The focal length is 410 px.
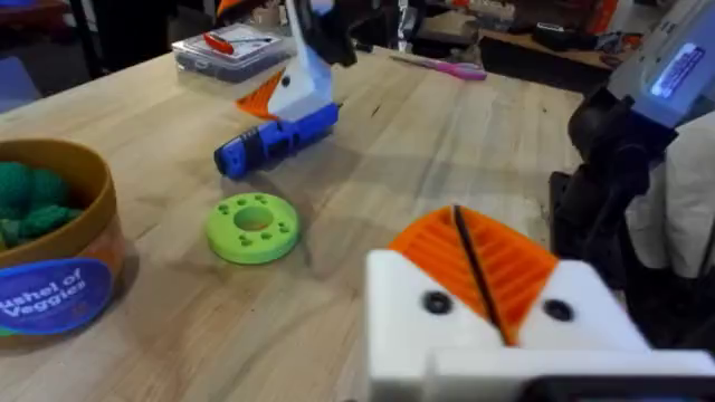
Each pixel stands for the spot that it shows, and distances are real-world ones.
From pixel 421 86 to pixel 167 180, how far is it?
1.678 ft

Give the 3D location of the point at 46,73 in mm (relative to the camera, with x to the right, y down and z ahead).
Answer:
(-1889, -809, 2494)

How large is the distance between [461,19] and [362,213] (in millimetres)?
1478

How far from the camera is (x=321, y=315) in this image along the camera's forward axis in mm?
338

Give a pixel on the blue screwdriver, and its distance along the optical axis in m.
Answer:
(275, 141), 0.500 m

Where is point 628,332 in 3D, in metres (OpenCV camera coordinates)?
(0.071, 0.033, 0.105)

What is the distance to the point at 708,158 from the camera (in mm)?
960

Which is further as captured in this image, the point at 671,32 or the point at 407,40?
the point at 407,40

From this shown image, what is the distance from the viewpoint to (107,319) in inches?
12.29

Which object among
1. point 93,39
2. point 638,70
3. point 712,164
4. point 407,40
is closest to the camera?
point 638,70

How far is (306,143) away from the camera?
21.98 inches

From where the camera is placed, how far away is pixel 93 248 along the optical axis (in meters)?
0.276

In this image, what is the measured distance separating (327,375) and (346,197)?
222 mm

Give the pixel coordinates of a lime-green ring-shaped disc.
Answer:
(251, 227)

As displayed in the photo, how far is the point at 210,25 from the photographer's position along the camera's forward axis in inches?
89.82

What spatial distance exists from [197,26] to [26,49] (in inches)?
57.45

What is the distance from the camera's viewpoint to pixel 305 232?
1.365 ft

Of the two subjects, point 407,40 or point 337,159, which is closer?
point 337,159

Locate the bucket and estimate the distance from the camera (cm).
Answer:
[58,293], 26.6 cm

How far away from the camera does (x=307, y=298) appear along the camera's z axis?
1.149ft
